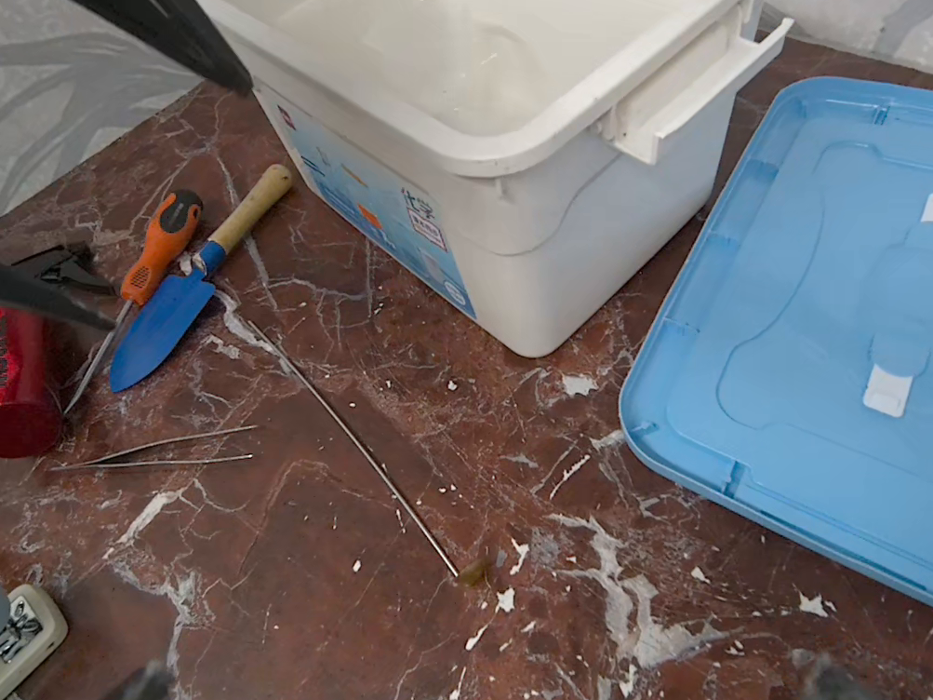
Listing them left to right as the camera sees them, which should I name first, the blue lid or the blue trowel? The blue trowel.
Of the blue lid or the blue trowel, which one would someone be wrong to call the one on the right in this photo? The blue trowel.
